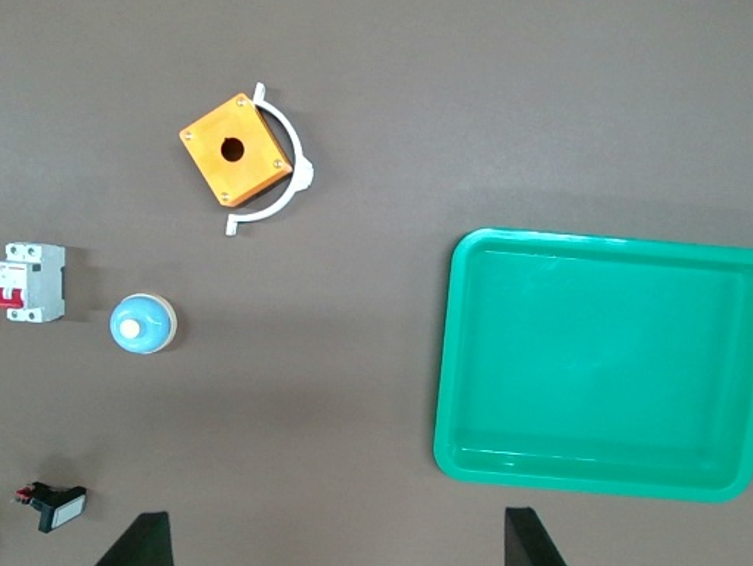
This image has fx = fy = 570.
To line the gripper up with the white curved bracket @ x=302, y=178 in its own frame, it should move 5.7 centimetres left and 14.6 centimetres up.
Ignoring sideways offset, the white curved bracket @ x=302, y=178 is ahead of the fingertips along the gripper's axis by 41.5 centimetres.
